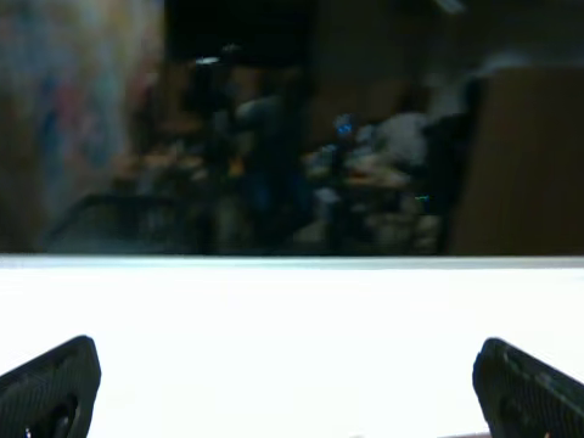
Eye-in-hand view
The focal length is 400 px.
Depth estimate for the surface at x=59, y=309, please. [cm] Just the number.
55.4
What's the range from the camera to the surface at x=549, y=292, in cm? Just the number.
69.5
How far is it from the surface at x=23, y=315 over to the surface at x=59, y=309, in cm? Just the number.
4.7
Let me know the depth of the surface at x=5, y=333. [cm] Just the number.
53.6
